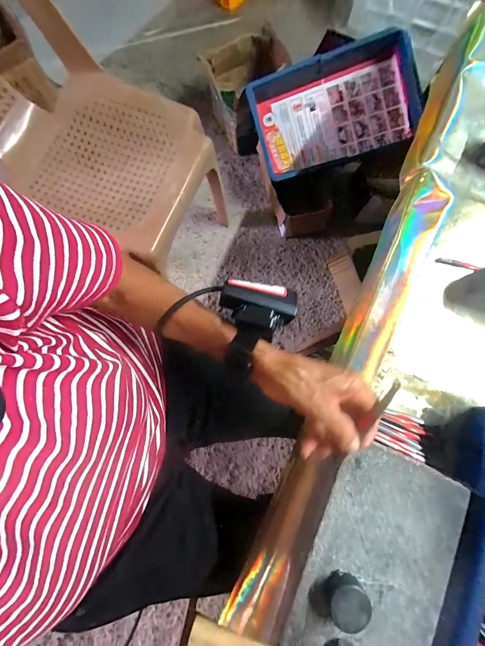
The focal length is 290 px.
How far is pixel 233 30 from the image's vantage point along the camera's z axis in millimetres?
1099

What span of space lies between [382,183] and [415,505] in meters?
0.833

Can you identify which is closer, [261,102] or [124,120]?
[124,120]

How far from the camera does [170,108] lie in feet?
1.990

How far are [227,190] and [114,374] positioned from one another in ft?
2.925

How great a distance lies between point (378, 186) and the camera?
2.797ft

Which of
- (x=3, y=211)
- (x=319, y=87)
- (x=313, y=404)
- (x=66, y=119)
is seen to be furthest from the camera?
(x=319, y=87)

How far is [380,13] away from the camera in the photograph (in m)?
0.987

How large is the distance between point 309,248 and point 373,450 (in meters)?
0.774

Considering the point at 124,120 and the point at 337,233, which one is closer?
the point at 124,120

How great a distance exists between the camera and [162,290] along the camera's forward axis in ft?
0.895

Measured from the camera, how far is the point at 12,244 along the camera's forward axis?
16.6 centimetres

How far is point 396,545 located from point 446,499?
0.070 meters

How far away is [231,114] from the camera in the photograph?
91.2 centimetres

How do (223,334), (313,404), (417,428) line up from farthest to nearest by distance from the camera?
(417,428), (223,334), (313,404)

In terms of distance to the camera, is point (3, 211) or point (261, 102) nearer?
point (3, 211)

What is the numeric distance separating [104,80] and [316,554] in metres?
0.884

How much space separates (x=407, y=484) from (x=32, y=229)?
1.291ft

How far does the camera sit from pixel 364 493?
30.4 cm

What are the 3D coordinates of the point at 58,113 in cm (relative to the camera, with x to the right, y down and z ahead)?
(-38.1, -43.5, 61.1)

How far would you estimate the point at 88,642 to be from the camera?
0.775 metres

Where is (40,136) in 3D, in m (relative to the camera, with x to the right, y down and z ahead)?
(-0.423, -0.391, 0.617)

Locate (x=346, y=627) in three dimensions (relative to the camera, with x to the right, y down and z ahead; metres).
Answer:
(0.094, 0.276, 0.267)
